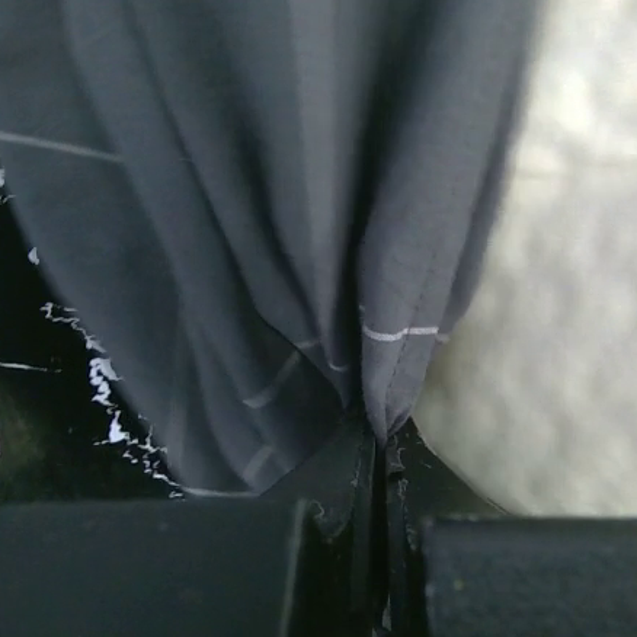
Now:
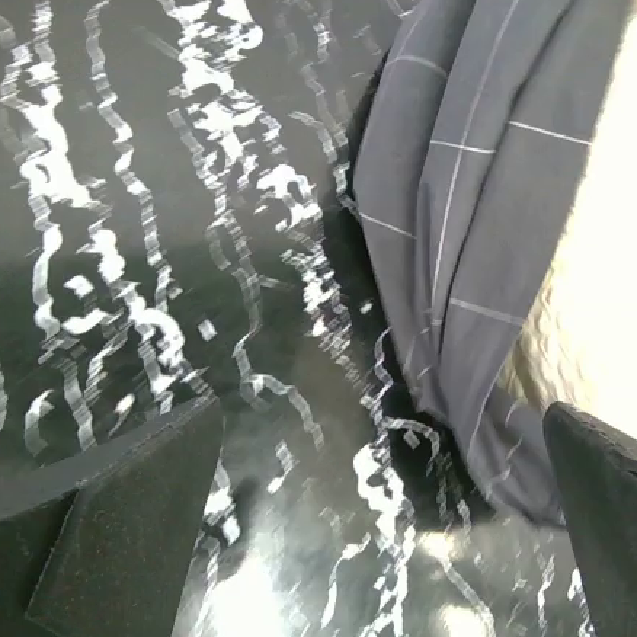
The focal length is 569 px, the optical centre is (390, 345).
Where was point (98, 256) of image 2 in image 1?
out of view
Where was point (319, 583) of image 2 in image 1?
out of view
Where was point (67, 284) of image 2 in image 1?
out of view
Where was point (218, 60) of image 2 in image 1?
out of view
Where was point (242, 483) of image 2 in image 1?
out of view
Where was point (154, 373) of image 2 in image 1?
out of view
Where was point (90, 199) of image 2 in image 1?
out of view
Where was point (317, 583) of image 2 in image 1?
out of view
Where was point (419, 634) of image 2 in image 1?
out of view
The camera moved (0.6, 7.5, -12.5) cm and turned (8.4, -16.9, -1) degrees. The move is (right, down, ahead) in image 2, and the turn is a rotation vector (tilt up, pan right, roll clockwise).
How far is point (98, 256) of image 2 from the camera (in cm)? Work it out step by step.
In image 1: out of view, so can't triangulate
Depth ≈ 30.7 cm
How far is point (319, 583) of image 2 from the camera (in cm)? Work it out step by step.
In image 1: out of view, so can't triangulate
Depth ≈ 30.9 cm
